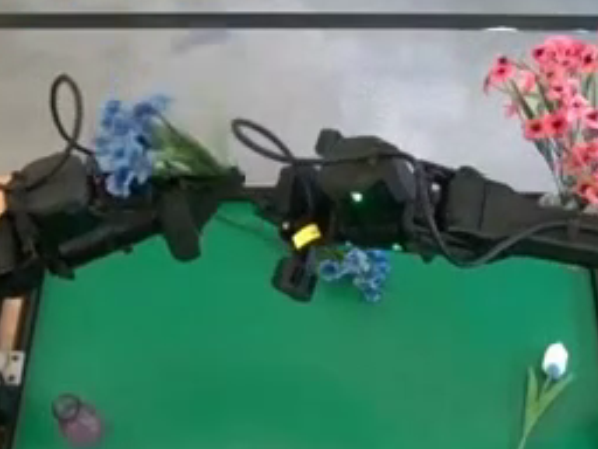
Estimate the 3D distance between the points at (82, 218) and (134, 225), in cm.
5.7
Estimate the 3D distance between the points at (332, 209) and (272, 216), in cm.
9.8
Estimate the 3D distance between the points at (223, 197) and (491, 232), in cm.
28.1
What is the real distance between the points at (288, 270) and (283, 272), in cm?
0.5
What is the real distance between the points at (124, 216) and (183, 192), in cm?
6.5
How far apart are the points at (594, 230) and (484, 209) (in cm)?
10.0
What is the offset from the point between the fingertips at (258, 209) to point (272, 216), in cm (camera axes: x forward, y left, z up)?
-3.0, -1.7, -1.2
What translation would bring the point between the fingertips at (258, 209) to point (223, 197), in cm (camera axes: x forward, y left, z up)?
-6.3, 3.3, 0.3
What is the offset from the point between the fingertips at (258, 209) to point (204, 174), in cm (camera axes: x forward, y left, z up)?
-4.6, 5.5, 3.1
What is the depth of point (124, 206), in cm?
74.8
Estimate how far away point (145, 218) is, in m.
0.75
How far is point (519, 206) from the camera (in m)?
0.68
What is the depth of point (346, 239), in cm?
75.0
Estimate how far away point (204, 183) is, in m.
0.77
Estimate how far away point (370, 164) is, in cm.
65.1
